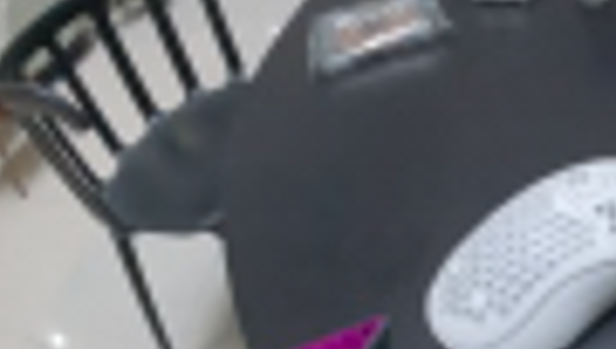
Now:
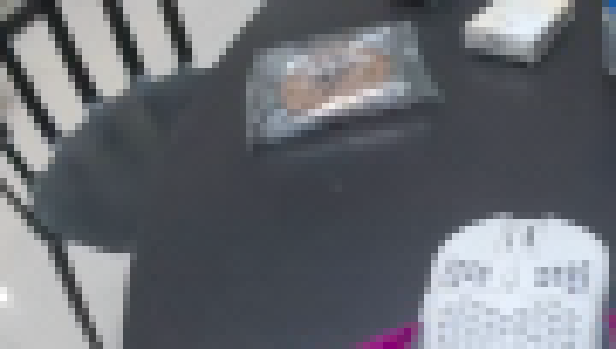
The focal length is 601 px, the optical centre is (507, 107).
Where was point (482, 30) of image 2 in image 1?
out of view
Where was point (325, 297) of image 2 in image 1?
[375, 153]
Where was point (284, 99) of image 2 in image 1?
[337, 43]
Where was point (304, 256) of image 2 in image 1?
[359, 133]
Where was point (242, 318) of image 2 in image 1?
[316, 174]
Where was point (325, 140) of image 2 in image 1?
[372, 69]
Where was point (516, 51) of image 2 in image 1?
out of view
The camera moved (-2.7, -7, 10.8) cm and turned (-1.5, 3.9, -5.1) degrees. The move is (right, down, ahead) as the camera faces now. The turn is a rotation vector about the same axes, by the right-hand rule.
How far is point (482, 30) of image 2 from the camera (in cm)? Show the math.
Same point in image 1: out of view, so can't triangulate
Depth by eye ≈ 37.6 cm
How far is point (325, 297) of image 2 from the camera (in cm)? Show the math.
Same point in image 1: (375, 153)
Lens distortion: too large to triangulate
Depth by eye ≈ 23.5 cm
